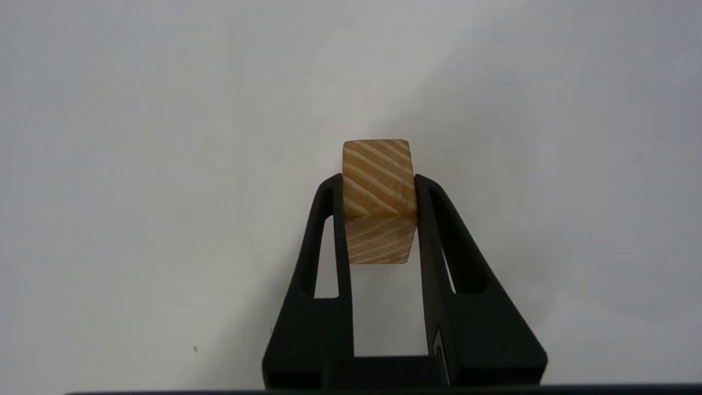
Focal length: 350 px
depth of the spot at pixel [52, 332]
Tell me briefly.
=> The depth is 167 millimeters.
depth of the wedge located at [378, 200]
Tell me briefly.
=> The depth is 119 millimeters.
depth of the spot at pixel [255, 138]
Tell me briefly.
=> The depth is 154 millimeters.
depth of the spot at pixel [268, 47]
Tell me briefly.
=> The depth is 150 millimeters.
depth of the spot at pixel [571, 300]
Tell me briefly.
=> The depth is 156 millimeters.
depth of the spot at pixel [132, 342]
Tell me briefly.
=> The depth is 166 millimeters.
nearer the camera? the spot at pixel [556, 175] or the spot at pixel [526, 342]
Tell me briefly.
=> That's the spot at pixel [526, 342].
